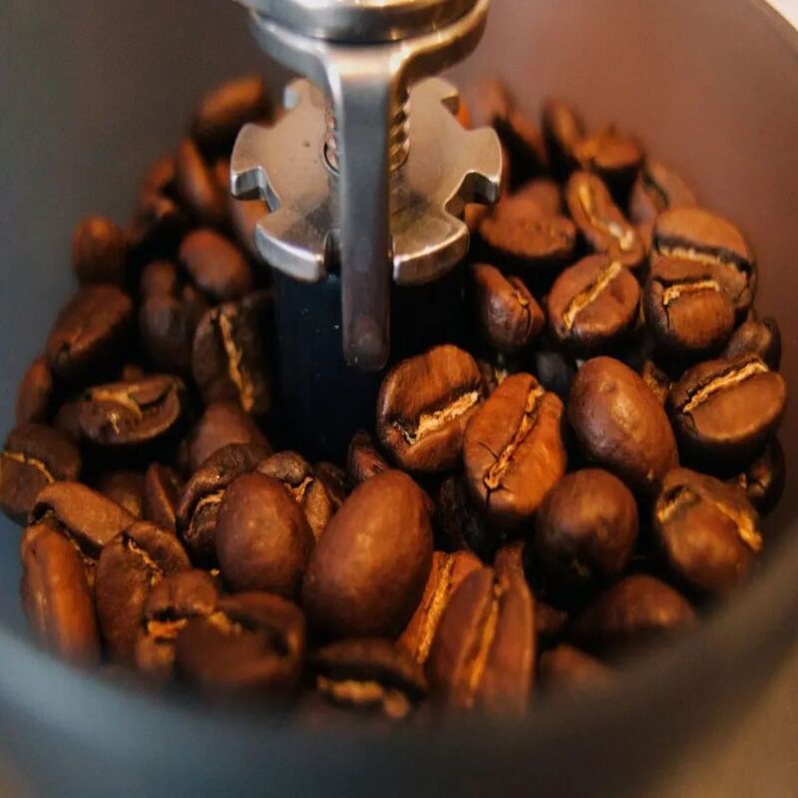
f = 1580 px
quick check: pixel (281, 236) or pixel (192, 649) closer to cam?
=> In this photo, of pixel (281, 236) and pixel (192, 649), the one closer to the camera is pixel (192, 649).
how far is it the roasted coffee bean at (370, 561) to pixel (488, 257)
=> The vector from the roasted coffee bean at (370, 561) to pixel (488, 257) has a length of 0.036 m.
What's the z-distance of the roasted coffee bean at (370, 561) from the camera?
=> In camera coordinates, the roasted coffee bean at (370, 561) has a depth of 0.102 m.
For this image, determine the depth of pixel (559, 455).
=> The estimated depth of pixel (559, 455) from the camera is 0.115 m.
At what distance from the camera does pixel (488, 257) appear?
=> The image puts pixel (488, 257) at a depth of 0.129 m.
